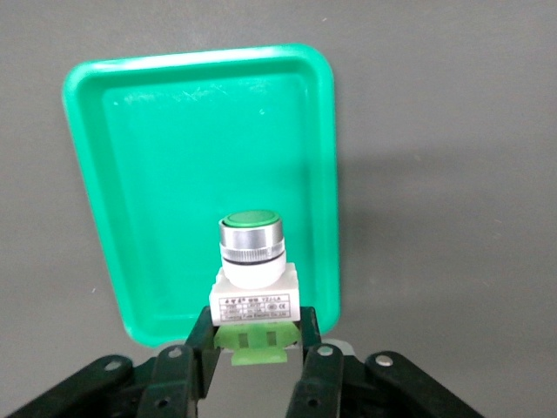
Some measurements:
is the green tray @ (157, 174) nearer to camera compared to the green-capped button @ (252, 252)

no

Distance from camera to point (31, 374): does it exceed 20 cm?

yes

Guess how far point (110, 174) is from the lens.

about 36.9 cm

